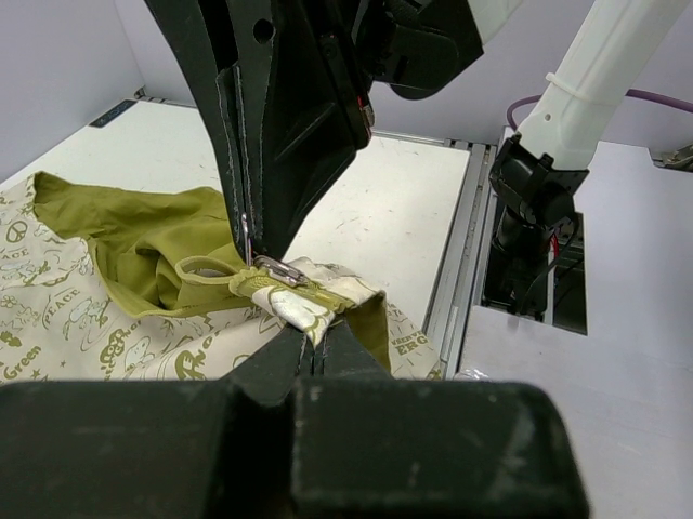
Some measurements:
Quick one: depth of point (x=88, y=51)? Roughly 0.769 metres from the viewpoint.
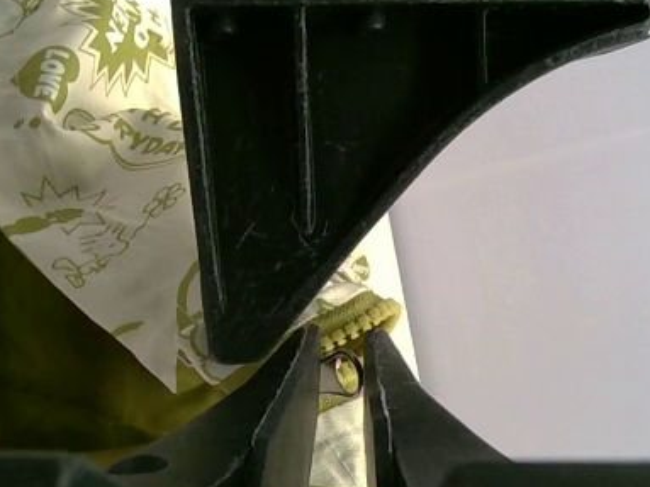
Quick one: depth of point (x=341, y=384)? Roughly 0.160 metres from the viewpoint.
